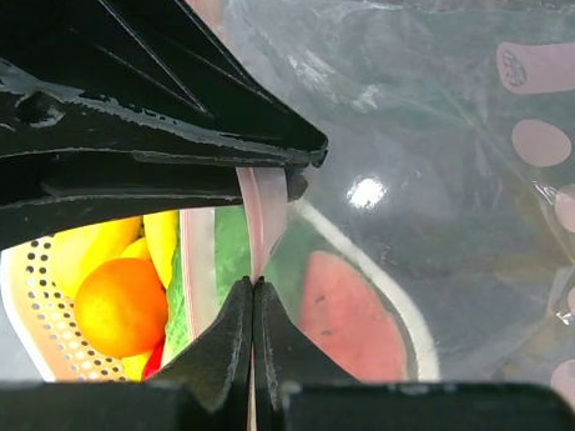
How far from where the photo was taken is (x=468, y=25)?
1.229 feet

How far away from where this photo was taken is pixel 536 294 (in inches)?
13.00

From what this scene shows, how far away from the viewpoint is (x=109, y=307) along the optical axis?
0.347 m

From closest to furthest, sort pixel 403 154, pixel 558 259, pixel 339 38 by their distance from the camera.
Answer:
1. pixel 558 259
2. pixel 403 154
3. pixel 339 38

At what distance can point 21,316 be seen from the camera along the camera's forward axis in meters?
0.400

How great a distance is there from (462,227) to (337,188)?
95 mm

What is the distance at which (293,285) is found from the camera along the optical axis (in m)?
0.283

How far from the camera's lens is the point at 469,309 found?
0.345 metres

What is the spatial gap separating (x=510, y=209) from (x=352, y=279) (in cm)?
14.2

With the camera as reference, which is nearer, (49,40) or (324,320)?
(49,40)

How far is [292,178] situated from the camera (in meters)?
0.153

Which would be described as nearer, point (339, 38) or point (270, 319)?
point (270, 319)

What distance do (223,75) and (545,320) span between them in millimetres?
286

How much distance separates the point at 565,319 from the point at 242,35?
32.8 cm

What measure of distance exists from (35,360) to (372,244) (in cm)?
28.4

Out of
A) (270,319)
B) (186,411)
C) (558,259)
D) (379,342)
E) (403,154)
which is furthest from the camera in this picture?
(403,154)

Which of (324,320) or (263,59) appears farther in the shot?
(263,59)

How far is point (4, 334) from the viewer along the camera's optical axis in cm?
52.8

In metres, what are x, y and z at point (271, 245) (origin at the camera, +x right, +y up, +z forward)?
(-0.005, -0.009, 0.145)

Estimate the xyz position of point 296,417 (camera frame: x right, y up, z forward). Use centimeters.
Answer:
(0.1, -1.4, 3.4)

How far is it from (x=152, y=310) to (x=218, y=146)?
257mm

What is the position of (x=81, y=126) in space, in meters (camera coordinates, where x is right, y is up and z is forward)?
(-0.045, 0.019, 0.103)

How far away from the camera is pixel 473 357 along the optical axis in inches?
13.39
